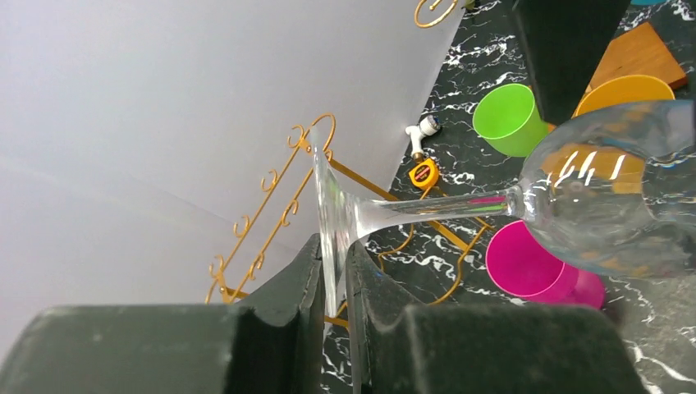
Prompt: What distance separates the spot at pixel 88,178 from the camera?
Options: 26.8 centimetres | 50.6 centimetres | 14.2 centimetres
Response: 50.6 centimetres

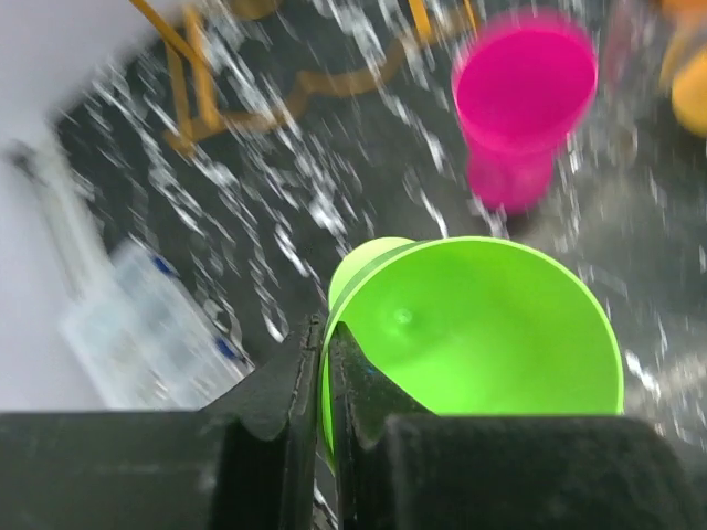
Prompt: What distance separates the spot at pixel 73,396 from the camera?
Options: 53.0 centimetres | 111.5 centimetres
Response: 53.0 centimetres

